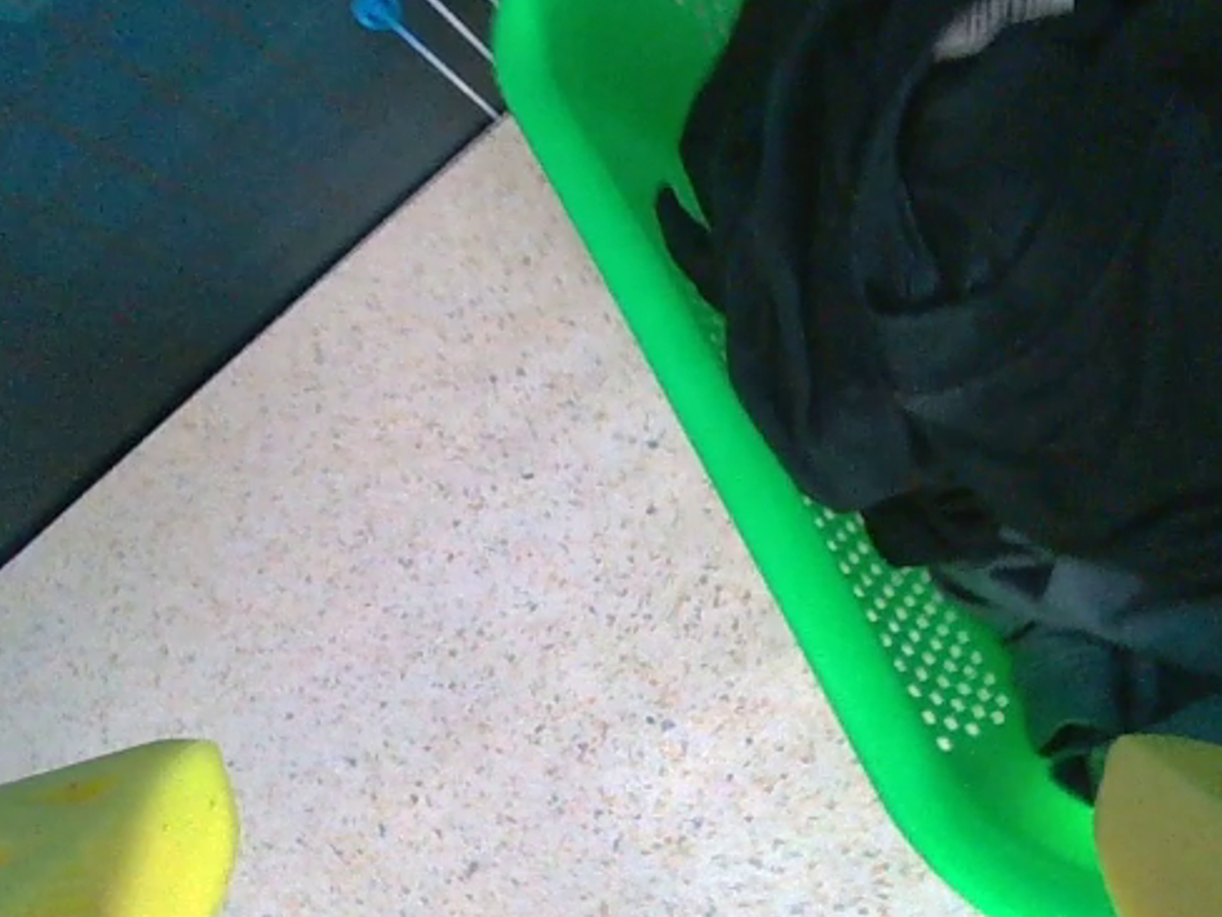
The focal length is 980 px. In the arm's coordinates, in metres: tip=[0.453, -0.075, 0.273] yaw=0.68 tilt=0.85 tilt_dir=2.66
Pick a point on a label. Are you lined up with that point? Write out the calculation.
Label: at (1007, 8)
Where the gripper would land if lowered straight down: (944, 750)
Error right in the image ≈ 0.039 m
Error up in the image ≈ 0.177 m
Image right, in the arm's axes = (cos(yaw), sin(yaw)) = (cos(0.68), sin(0.68)) = (0.778, 0.629)
Image up, in the arm's axes = (-sin(yaw), cos(yaw)) = (-0.629, 0.778)
Move = error right × image right + error up × image up = 0.039 × (0.778, 0.629) + 0.177 × (-0.629, 0.778) = (-0.081, 0.162) m
Goal = tip + move = (0.453, -0.075) + (-0.081, 0.162) = (0.372, 0.087) m
Distance to move = √((-0.081)² + 0.162²) = 0.181 m
Lined up (within 0.02 m)? 0.181 ≥ 0.02, so no
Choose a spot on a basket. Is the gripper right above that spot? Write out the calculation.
Basket: at (619, 88)
Where the gripper would land if lowered straight down: (944, 750)
Error right in the image ≈ -0.094 m
Error up in the image ≈ 0.227 m
Image right, in the arm's axes = (cos(yaw), sin(yaw)) = (cos(0.68), sin(0.68)) = (0.778, 0.629)
Image up, in the arm's axes = (-sin(yaw), cos(yaw)) = (-0.629, 0.778)
Move = error right × image right + error up × image up = -0.094 × (0.778, 0.629) + 0.227 × (-0.629, 0.778) = (-0.216, 0.117) m
Goal = tip + move = (0.453, -0.075) + (-0.216, 0.117) = (0.237, 0.042) m
Distance to move = √((-0.216)² + 0.117²) = 0.246 m
Lined up (within 0.02 m)? 0.246 ≥ 0.02, so no
